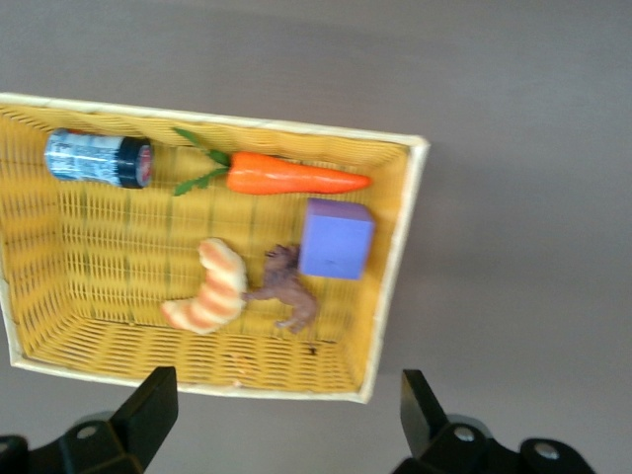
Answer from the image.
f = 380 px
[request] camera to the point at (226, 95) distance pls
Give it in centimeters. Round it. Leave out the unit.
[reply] 38
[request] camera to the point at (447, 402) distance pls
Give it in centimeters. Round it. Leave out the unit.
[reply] 52
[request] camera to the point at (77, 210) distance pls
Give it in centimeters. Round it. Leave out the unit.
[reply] 41
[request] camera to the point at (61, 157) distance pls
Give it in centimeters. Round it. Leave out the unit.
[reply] 34
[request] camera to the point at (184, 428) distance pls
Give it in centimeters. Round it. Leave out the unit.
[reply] 52
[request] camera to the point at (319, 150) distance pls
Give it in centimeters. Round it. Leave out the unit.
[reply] 36
